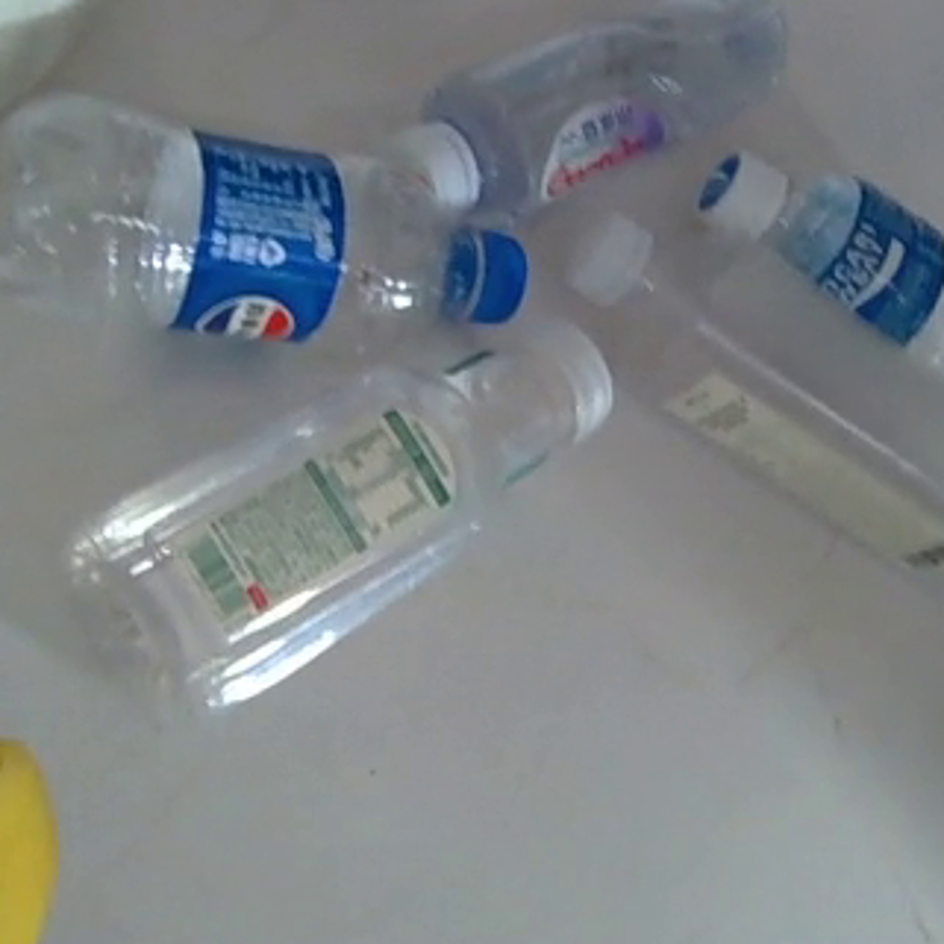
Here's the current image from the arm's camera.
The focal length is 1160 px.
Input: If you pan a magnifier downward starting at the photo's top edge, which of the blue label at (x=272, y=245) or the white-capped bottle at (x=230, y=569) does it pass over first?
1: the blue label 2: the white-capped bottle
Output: 1
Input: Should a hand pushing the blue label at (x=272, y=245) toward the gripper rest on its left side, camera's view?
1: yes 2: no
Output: 1
